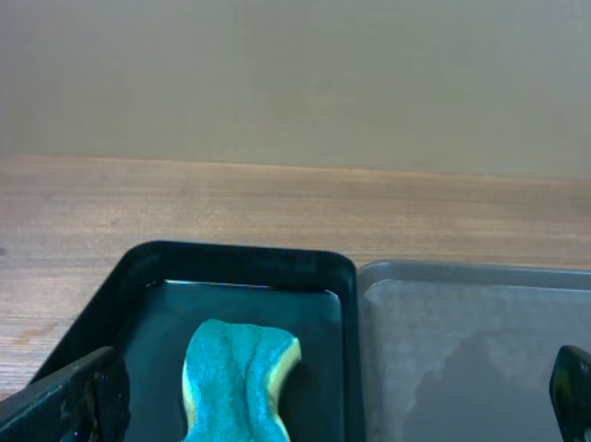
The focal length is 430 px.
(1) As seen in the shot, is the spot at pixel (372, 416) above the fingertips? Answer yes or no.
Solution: No.
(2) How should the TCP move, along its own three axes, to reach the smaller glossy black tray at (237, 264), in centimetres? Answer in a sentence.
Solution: Move 8.7 centimetres to the left, 11.7 centimetres down and 23.2 centimetres forward.
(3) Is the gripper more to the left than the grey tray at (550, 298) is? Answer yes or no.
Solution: Yes
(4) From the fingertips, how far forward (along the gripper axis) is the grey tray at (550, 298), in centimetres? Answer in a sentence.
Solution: The forward distance from the fingertips along the approach axis to the grey tray at (550, 298) is 25.2 centimetres.
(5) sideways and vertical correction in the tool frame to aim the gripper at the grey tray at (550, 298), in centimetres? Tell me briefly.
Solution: Move 19.4 centimetres to the right and 16.6 centimetres down.
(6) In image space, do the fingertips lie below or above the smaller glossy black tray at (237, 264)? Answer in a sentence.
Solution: The fingertips appear below the smaller glossy black tray at (237, 264) in the picture.
